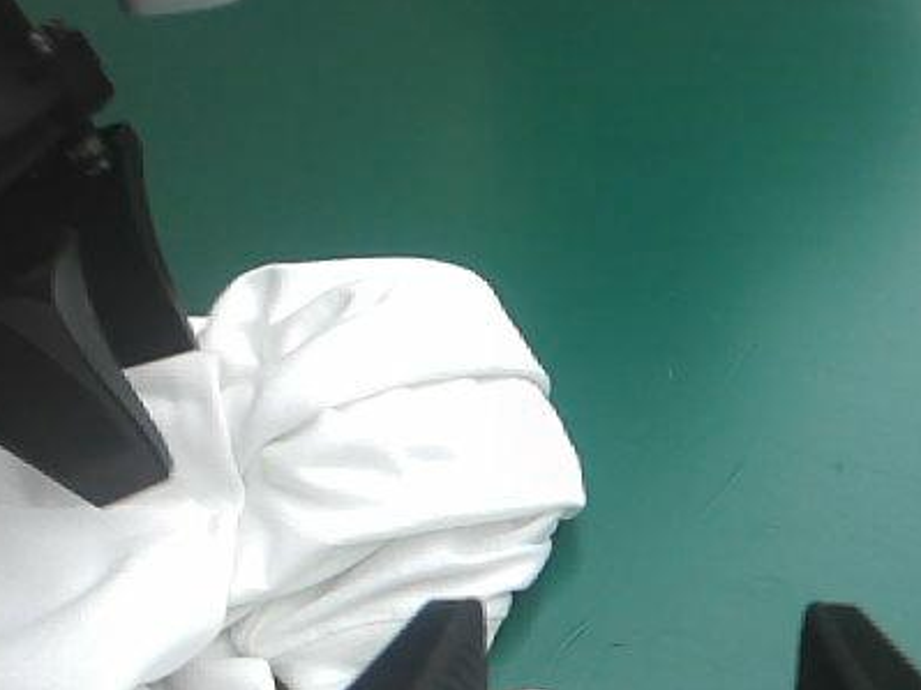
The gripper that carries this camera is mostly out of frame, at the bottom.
Along the gripper's forward direction, how far do the fingertips have left to the T-shirt @ (358, 483)?
[a] 39.6 cm
[b] 4.8 cm
[c] 19.6 cm
[d] 9.7 cm
-> c
gripper has to go left to reach the T-shirt @ (358, 483)?
[a] No
[b] Yes
-> b
